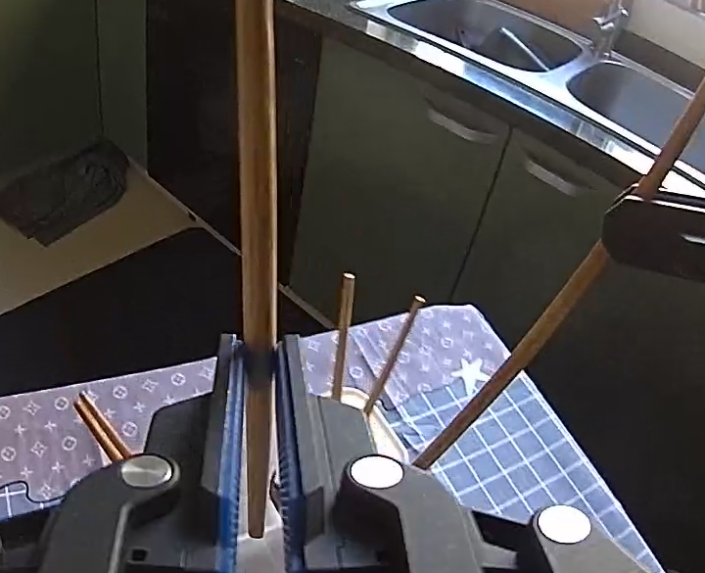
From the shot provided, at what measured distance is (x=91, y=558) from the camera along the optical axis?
62 millimetres

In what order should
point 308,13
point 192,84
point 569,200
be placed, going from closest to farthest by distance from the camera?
point 569,200 < point 308,13 < point 192,84

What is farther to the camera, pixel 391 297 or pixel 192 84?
pixel 192 84

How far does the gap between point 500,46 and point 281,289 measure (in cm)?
79.7

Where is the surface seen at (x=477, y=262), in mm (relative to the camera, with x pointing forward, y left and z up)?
(1042, -219, 39)

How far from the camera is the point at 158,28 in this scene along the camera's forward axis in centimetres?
134.2

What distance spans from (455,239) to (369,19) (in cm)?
42.1

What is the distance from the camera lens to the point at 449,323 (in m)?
0.610

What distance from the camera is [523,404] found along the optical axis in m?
0.550

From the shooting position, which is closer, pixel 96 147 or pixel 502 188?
pixel 502 188

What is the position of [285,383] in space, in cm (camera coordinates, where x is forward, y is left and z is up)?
(10.7, 1.2, -1.8)

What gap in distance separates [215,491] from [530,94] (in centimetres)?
90.7

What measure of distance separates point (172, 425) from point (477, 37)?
1.216m

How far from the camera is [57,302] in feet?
4.627

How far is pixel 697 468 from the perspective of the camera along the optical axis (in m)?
0.883

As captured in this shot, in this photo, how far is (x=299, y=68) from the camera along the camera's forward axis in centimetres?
110.1

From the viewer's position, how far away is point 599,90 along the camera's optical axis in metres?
1.040

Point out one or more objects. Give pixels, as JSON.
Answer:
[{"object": "white utensil holder", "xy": [383, 419]}, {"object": "double sink", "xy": [554, 55]}, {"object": "slanted chopstick", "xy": [691, 125]}, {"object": "wooden chopstick", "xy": [258, 153]}]
